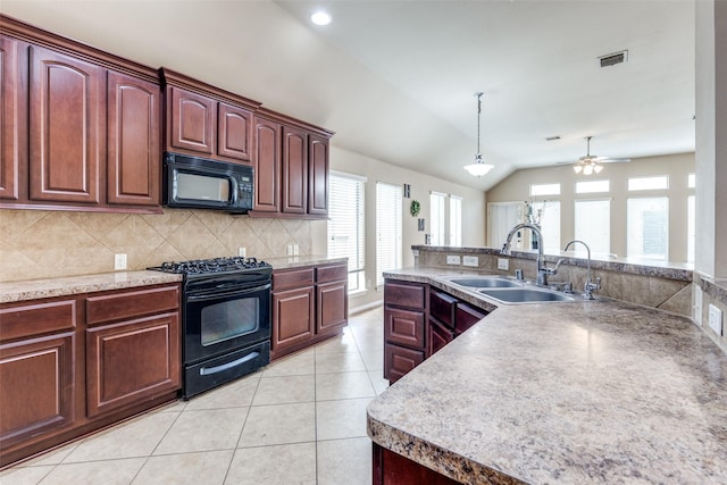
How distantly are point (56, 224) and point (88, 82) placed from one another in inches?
38.8

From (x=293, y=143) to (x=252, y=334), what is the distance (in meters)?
2.04

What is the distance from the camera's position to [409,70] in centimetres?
364

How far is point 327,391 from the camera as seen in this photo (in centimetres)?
271

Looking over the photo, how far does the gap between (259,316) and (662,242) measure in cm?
861

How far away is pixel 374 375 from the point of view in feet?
9.85

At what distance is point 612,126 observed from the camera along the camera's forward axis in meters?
5.57

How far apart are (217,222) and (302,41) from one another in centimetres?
184

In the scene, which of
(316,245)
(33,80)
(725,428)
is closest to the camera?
(725,428)

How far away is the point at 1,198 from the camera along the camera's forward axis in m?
1.93

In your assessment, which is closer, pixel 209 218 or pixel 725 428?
pixel 725 428

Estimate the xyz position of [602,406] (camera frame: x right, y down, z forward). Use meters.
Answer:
(0.51, 0.35, 0.73)

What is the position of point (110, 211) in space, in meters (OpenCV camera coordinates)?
(-1.76, -0.21, 2.38)

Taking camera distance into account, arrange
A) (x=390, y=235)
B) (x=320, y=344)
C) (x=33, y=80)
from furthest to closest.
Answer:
(x=390, y=235)
(x=320, y=344)
(x=33, y=80)

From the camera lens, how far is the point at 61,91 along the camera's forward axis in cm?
212

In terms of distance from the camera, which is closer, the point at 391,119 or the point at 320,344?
the point at 320,344

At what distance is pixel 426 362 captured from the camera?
37.7 inches

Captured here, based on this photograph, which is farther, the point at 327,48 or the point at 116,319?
the point at 327,48

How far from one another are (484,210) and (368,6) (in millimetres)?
7943

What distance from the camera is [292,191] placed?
3.75 meters

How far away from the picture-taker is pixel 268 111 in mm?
3451

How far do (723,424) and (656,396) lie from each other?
11 cm

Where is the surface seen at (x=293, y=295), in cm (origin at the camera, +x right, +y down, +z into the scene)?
(-70, 53, 341)
